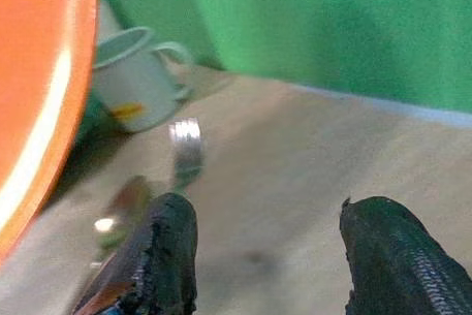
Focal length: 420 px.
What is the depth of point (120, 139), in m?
0.424
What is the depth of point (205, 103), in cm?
41.2
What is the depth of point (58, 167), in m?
0.153
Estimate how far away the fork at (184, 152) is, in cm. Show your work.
Actual size ≈ 2.6 cm
Edges: (173, 154), (202, 151)
Size in pixels = √((202 − 173)² + (154 − 151)²) = 29 px
Distance from the camera = focal length × actual size / size in pixels = 420 × 2.6 / 29 = 37.7 cm
